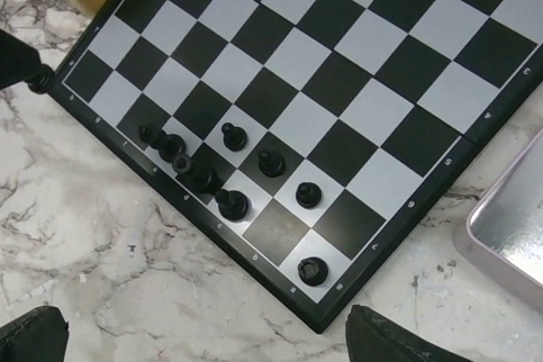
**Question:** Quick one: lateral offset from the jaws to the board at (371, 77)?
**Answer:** Should be 9.8 cm to the right.

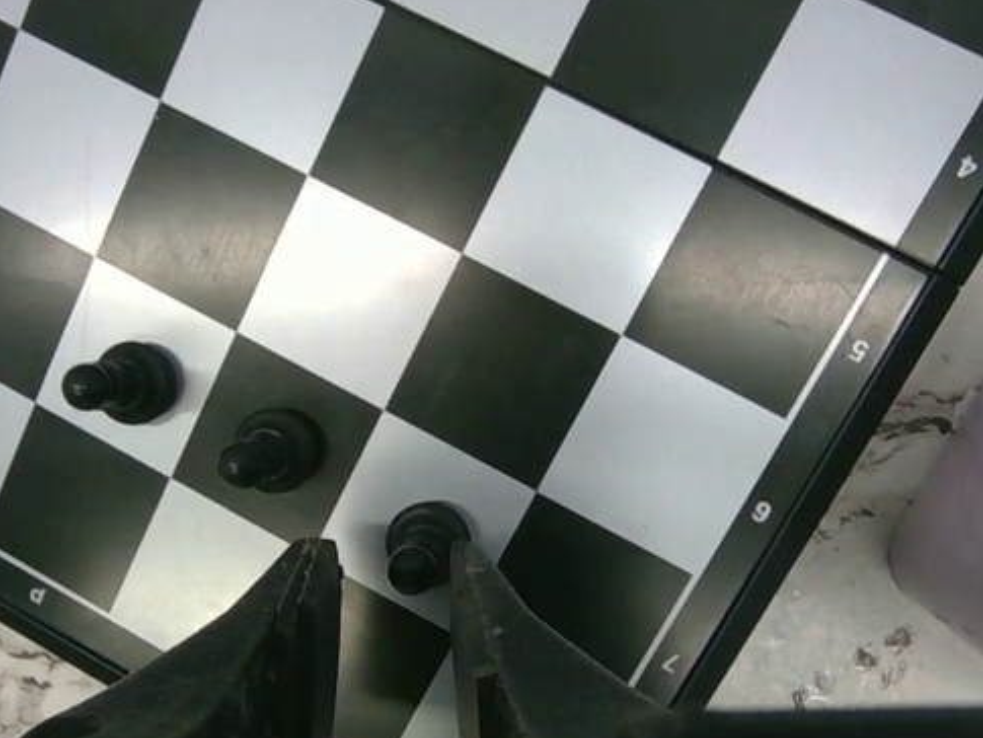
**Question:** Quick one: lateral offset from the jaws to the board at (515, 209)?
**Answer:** Should be 2.2 cm to the right.

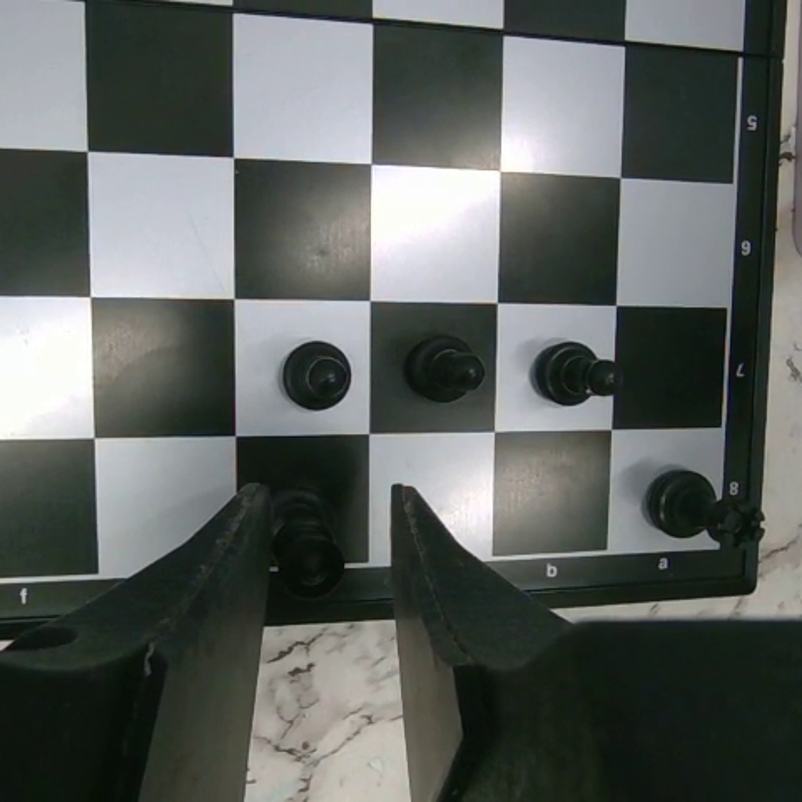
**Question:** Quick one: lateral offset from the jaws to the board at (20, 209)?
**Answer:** Should be 6.7 cm to the left.

